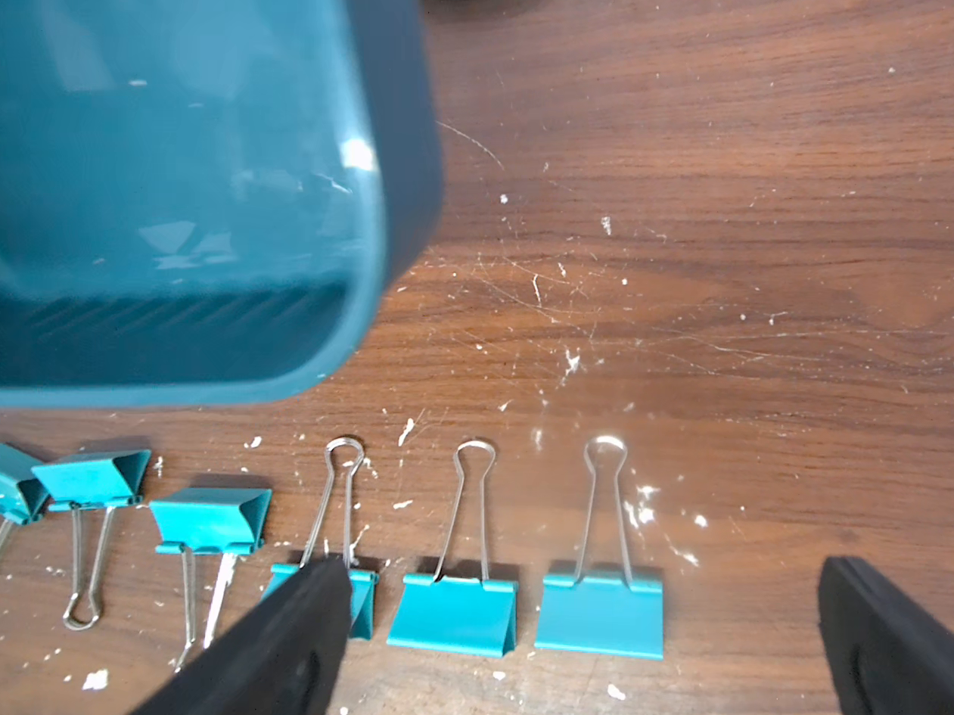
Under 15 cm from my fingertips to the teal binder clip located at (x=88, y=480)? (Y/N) N.
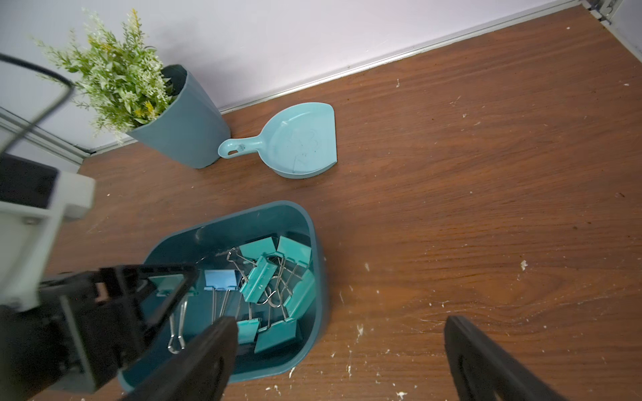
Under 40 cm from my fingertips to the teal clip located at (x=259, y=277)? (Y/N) Y.
